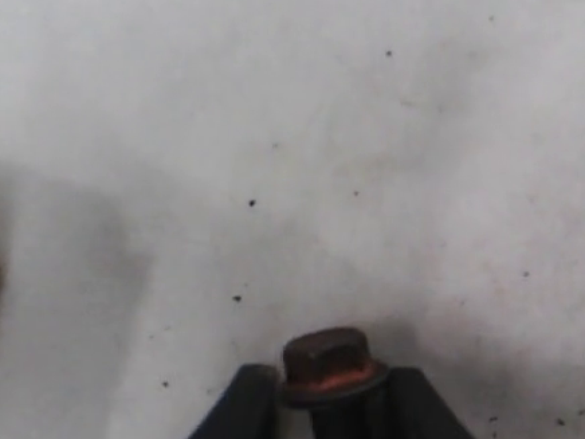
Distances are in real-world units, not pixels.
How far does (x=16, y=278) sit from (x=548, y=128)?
4.12 inches

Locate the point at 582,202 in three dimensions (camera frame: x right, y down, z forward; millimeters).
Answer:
(52, -3, 117)

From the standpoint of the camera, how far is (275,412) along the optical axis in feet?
0.385

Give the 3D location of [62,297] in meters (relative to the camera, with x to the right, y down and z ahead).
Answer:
(-0.045, 0.015, 0.132)

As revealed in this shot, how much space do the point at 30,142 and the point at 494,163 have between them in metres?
0.089

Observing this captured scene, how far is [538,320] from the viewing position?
11.8 cm

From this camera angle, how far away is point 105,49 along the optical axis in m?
0.130

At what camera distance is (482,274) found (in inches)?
4.70

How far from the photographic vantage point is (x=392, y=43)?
122 millimetres

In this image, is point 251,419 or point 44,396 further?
point 44,396

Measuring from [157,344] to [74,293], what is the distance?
1.9cm

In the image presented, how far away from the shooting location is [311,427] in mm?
114

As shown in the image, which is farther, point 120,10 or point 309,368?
point 120,10

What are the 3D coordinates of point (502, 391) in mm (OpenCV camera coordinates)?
(38, 31, 119)

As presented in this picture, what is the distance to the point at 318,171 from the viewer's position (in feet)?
0.407

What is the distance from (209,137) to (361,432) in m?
0.061

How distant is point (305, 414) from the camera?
12.0cm

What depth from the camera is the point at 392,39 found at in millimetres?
122

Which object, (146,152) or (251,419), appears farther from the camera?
(146,152)

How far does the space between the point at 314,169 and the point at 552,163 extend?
43 mm

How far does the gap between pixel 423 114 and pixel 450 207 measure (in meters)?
0.018
